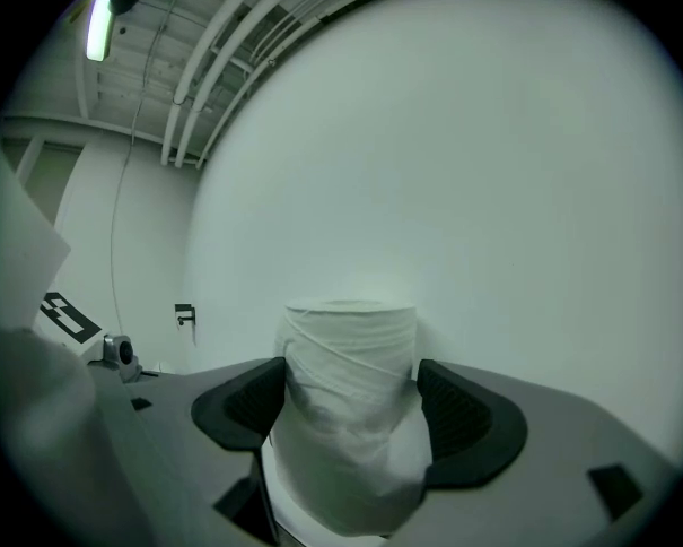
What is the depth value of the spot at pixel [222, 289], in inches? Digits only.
16.3
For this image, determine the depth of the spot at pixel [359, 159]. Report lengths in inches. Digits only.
6.8
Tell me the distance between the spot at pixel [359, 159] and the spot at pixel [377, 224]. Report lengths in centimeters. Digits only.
8.6
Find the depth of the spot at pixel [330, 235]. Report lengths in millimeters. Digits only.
189
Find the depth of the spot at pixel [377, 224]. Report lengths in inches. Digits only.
6.1
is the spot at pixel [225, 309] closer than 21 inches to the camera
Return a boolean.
true
